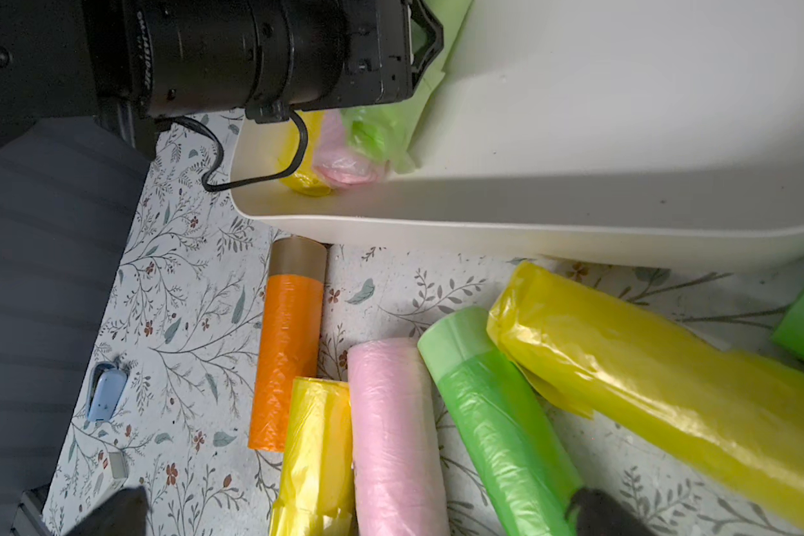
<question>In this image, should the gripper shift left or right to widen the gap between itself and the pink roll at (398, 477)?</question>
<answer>left</answer>
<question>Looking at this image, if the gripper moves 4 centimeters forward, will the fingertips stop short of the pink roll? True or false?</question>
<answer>true</answer>
